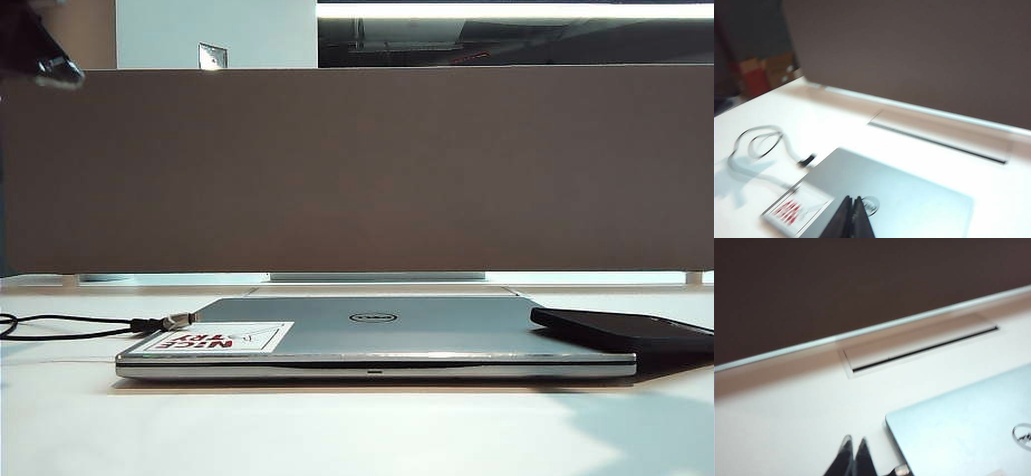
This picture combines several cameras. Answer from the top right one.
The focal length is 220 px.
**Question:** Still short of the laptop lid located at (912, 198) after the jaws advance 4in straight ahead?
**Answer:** Yep.

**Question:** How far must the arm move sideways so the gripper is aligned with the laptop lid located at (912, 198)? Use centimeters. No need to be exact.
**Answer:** right by 7

